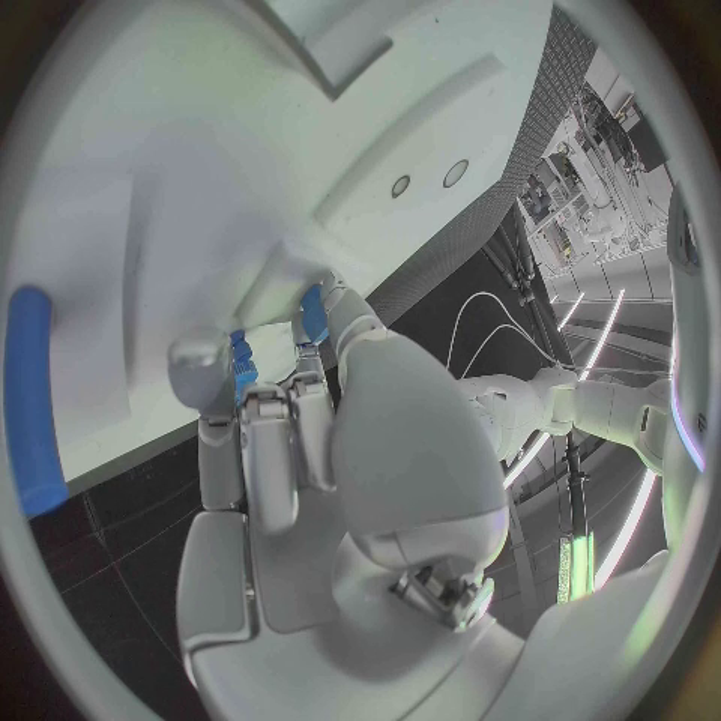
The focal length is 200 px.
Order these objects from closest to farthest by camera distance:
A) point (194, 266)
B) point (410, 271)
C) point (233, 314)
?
point (194, 266) → point (233, 314) → point (410, 271)

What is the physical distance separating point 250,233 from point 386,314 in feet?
1.32

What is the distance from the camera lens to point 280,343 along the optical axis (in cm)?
19.3

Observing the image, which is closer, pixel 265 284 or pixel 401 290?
pixel 265 284

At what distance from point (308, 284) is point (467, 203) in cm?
17.7

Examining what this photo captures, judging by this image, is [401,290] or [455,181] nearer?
[455,181]

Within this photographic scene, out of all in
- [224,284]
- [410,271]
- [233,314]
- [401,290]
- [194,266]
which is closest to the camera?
[194,266]

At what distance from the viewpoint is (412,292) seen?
0.42 metres

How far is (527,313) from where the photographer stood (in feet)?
1.70

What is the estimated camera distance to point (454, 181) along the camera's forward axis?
0.11 meters

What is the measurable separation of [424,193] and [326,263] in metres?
0.07

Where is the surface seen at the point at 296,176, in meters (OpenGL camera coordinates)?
(-0.022, 0.056, -0.063)

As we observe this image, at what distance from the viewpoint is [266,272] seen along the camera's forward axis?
0.09 metres

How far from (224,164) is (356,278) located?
128mm

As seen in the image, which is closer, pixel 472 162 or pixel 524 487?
pixel 472 162

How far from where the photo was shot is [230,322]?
0.11 meters

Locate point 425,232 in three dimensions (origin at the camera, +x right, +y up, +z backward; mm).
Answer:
(69, 98, -172)

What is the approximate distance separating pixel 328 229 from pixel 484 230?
402 millimetres

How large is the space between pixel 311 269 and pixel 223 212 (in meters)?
0.06

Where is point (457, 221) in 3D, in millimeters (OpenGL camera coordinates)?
(129, 138, -211)

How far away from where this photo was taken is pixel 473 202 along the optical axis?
18.7 cm

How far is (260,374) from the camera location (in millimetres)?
232

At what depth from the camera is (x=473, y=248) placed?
0.42 metres
